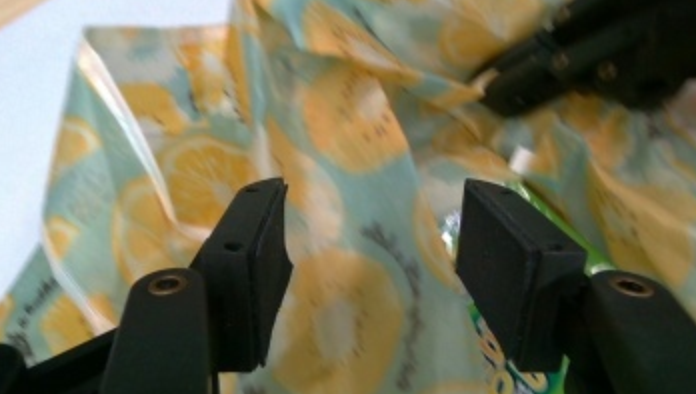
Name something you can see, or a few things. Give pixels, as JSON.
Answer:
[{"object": "bag fabric", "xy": [339, 125]}]

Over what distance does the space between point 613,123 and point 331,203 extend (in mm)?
118

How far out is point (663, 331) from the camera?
63 mm

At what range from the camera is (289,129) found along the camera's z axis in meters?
0.173

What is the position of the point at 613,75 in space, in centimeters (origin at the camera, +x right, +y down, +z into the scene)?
(9.0, -4.1, 14.8)

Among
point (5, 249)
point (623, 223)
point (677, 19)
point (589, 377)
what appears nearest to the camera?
point (589, 377)

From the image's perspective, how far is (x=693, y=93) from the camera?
14.3cm

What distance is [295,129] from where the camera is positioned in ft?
0.568

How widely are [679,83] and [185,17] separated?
0.792 ft

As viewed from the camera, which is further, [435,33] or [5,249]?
[5,249]

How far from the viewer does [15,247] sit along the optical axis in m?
0.217

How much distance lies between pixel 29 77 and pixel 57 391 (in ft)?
0.829

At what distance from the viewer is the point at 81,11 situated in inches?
10.34

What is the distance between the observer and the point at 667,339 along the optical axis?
0.061 meters

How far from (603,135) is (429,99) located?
0.071 meters

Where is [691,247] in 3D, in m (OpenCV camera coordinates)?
(0.119, 0.017, 0.150)

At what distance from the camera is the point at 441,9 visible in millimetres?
175
